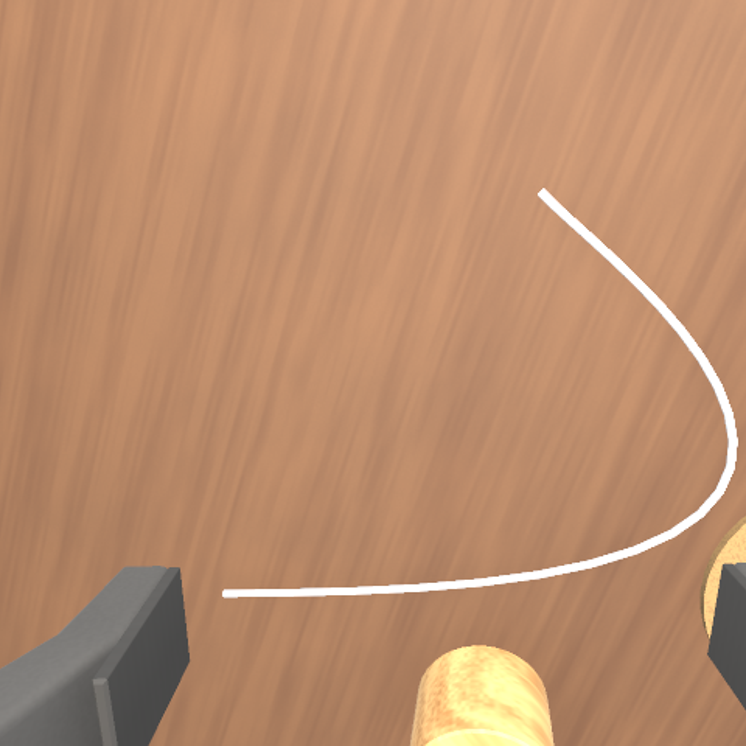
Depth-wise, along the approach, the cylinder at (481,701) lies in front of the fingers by 3.1 inches.
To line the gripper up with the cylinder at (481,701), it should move 0.7 inches right and 4.0 inches down.
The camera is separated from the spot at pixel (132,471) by 9.7 inches.
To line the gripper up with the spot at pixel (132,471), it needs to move 5.0 inches left.
